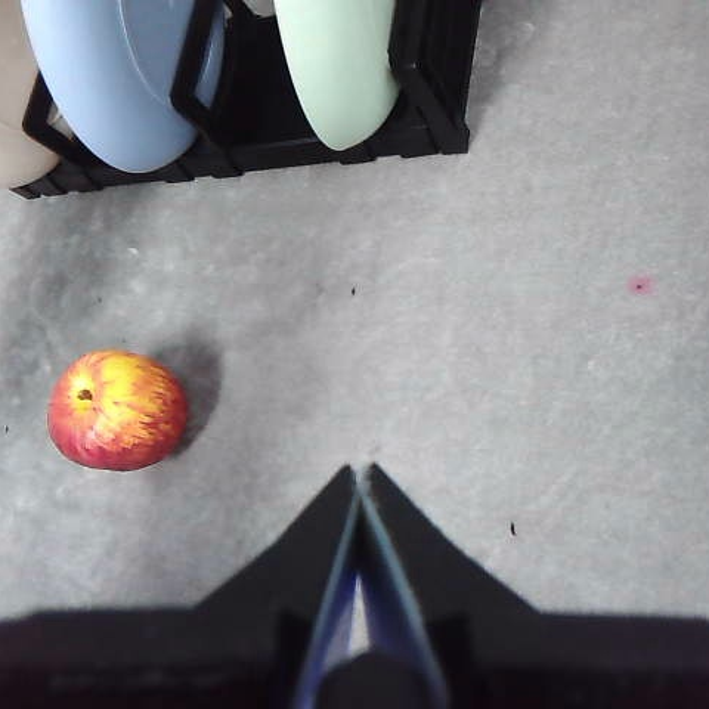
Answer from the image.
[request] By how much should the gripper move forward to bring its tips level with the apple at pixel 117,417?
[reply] 224 millimeters
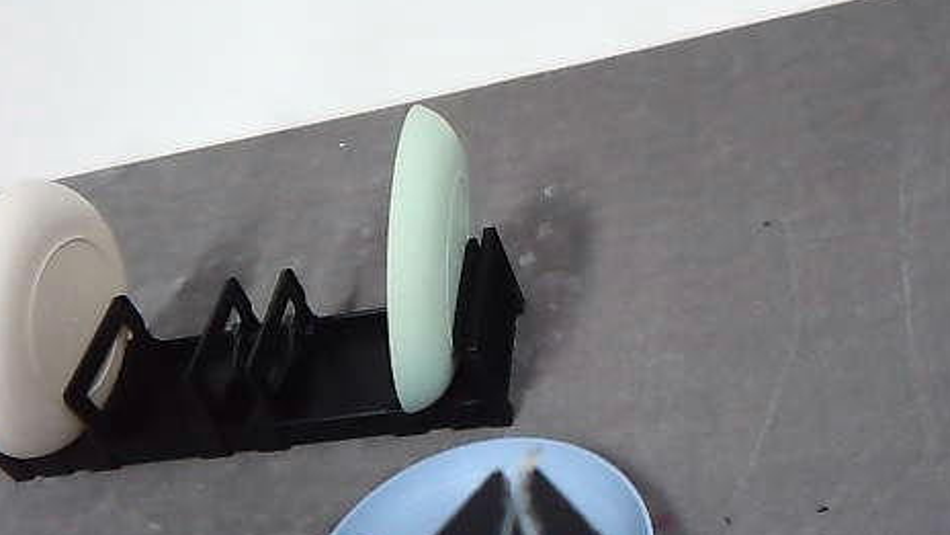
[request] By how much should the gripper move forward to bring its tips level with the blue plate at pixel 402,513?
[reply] 368 millimeters
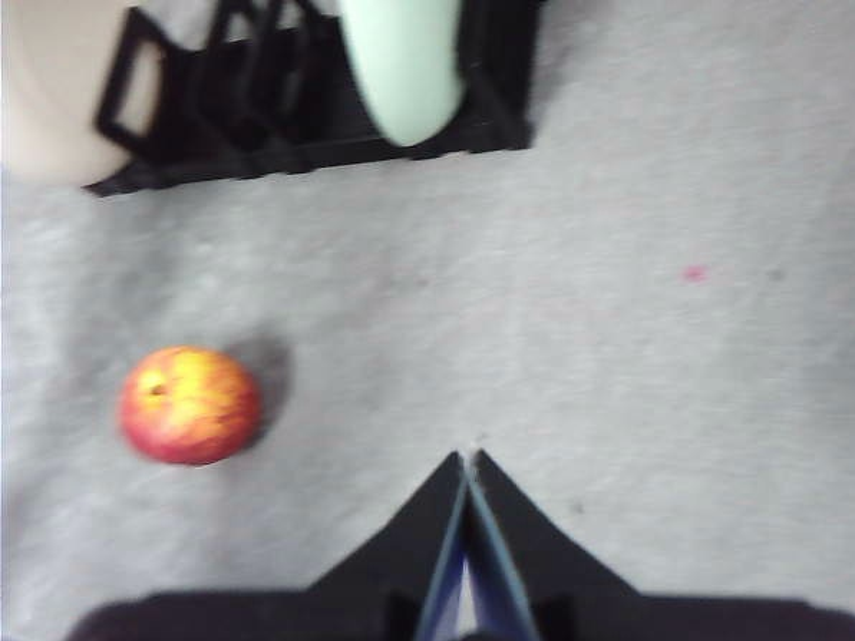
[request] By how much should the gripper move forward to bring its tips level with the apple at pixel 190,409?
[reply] 218 millimeters
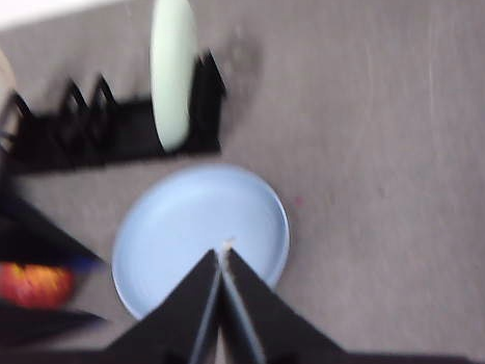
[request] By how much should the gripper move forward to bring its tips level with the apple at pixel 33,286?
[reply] 301 millimeters
